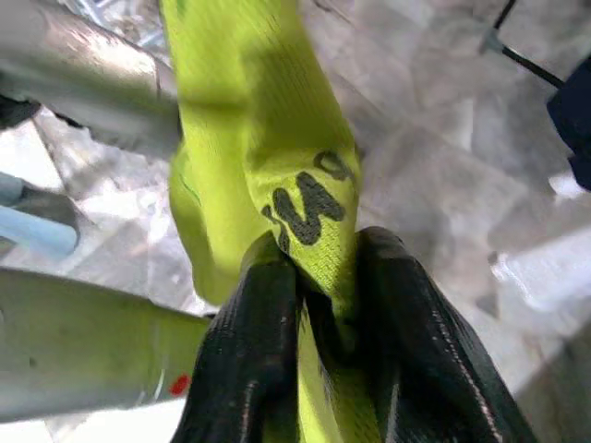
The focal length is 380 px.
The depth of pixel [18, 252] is 918 mm.
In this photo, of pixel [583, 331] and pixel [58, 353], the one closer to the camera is pixel [58, 353].
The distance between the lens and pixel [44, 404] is 222 mm.
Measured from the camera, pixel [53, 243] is 893 mm away.
